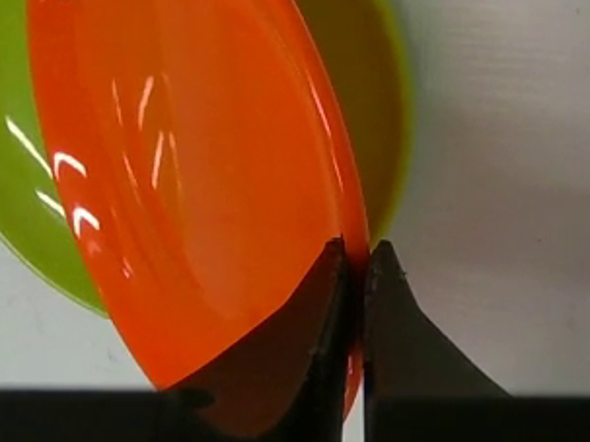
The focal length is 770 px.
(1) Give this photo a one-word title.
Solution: Grasp
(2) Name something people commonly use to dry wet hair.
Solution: a towel
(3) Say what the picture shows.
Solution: A dark gripper holds the rim of a tilted, glossy orange dish above a green one on a pale surface.
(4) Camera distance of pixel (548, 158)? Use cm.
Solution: Around 20.4 cm.
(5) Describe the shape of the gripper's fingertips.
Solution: tapered, narrowing to points
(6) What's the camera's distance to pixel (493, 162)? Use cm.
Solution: 21.0 cm from the camera.
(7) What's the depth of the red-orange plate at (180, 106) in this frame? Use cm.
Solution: 21.3 cm.
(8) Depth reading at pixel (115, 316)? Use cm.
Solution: 23.8 cm, roughly.
